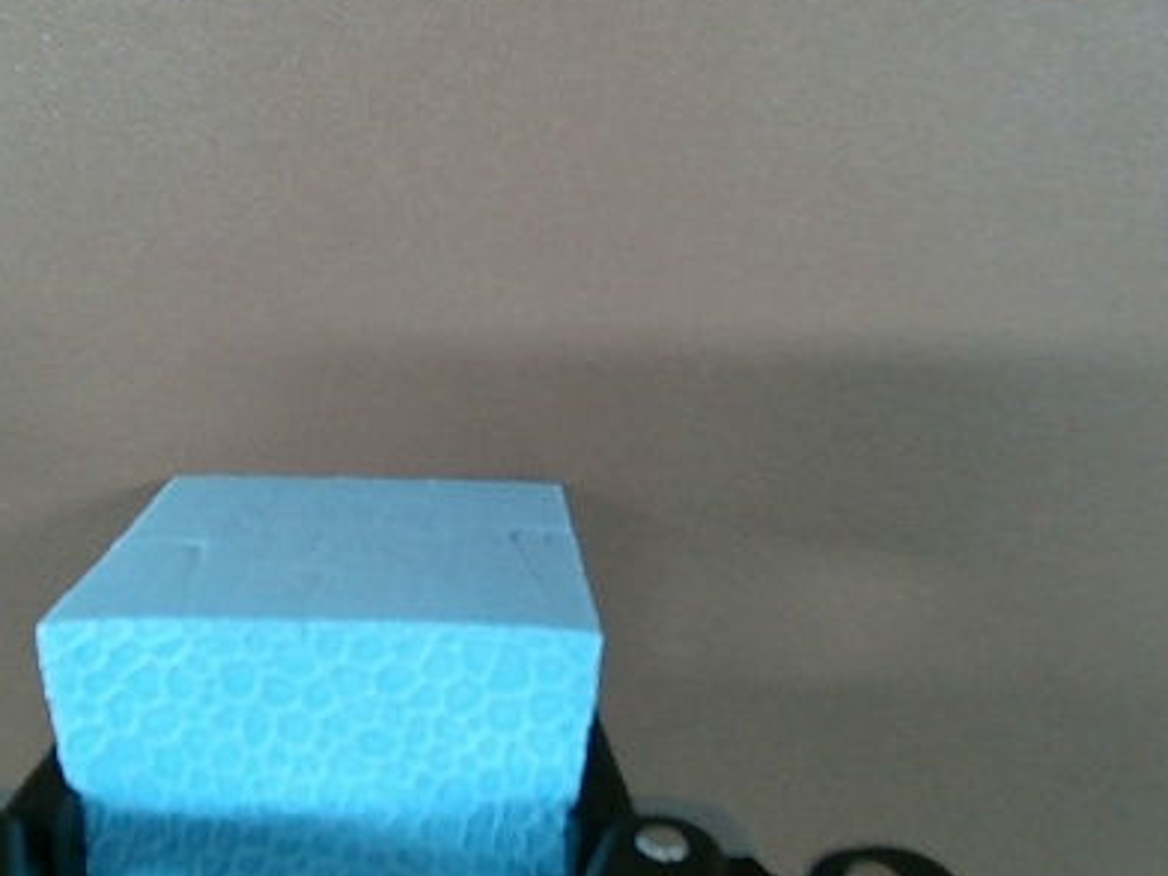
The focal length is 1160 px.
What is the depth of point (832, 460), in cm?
17.7
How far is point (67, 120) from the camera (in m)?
0.171
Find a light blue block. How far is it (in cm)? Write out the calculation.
Location: (323, 686)
Edges: (61, 752), (582, 752)
Size in pixels = 582 − 61 = 521 px
Real size ≈ 5.5 cm
Distance = focal length × real size ÷ size in pixels = 1160 × 5.5 ÷ 521 = 12.2 cm
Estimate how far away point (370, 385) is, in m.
0.175
